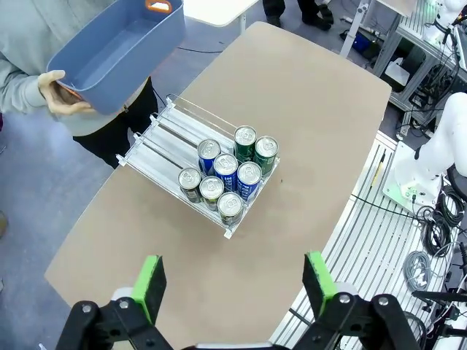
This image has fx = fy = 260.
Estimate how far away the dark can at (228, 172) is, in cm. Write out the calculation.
Real size ≈ 4.3 cm
Opposite edges: (215, 172), (236, 172)
Size in pixels = 236 − 215 = 21 px
Depth = focal length × real size ÷ size in pixels = 260 × 4.3 ÷ 21 = 53.2 cm
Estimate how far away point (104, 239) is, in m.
0.629
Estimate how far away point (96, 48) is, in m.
0.507
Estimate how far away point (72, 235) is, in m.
0.630
